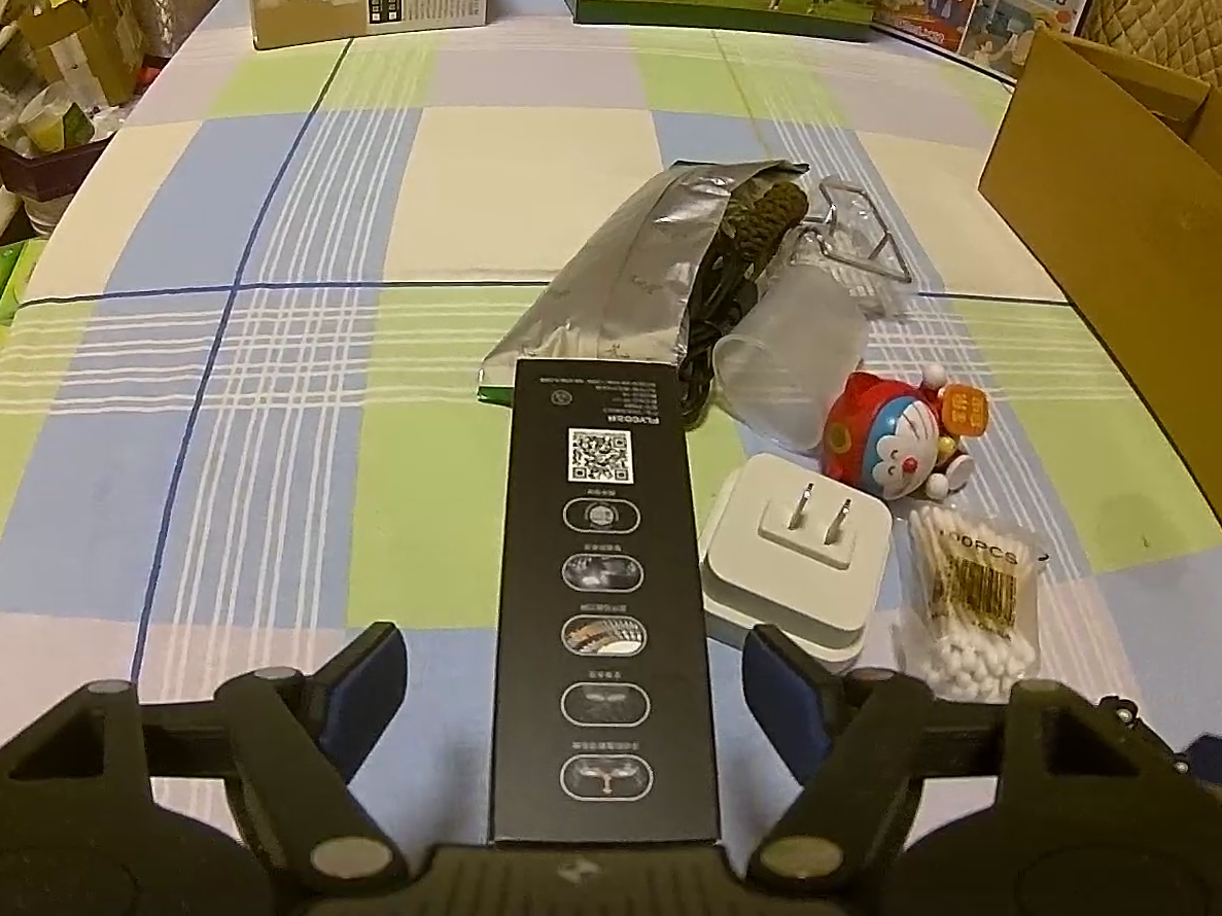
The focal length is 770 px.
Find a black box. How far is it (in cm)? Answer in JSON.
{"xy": [605, 752], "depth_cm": 14.1}
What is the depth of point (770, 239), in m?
0.320
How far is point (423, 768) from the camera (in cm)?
20.9
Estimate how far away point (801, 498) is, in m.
0.228
